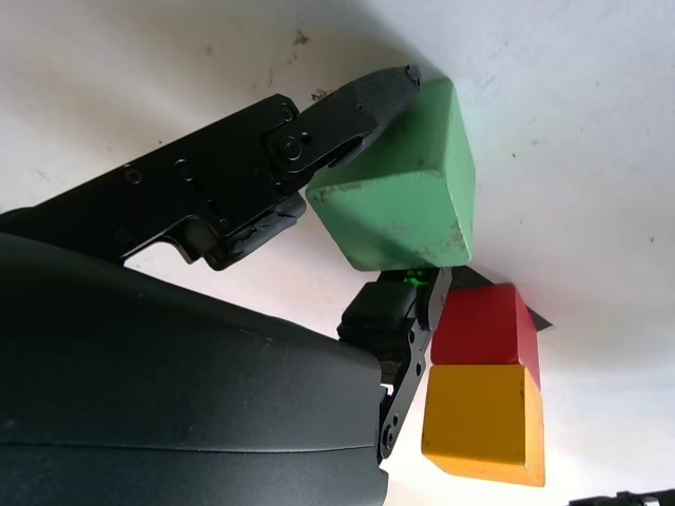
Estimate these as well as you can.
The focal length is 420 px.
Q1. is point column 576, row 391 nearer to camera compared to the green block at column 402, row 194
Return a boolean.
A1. False

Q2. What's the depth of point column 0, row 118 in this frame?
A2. 0.214 m.

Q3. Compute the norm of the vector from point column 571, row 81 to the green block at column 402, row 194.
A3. 0.068 m.

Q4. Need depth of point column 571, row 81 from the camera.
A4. 0.135 m.

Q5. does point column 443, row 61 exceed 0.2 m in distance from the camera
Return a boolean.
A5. False

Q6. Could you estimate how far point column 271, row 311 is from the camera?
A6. 0.328 m.

